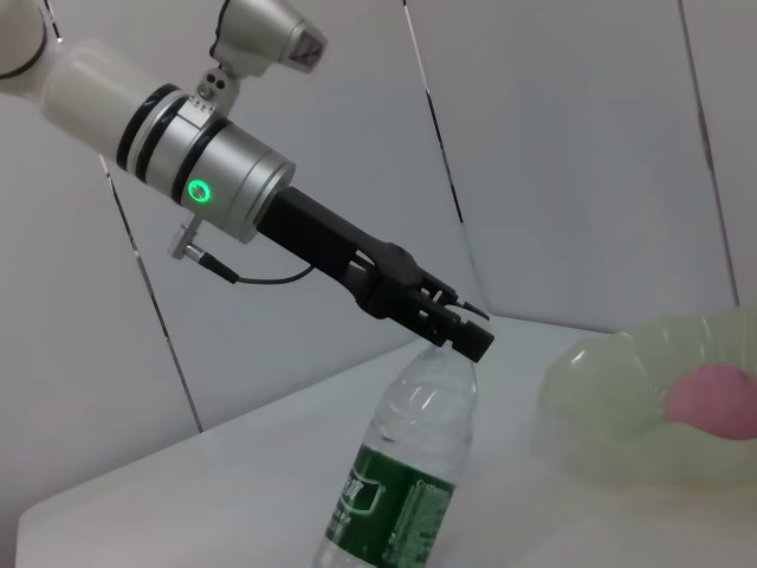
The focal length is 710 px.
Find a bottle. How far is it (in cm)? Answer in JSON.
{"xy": [393, 503], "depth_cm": 38.3}
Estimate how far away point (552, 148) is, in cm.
75.0
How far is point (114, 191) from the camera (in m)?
0.778
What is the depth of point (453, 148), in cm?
90.6
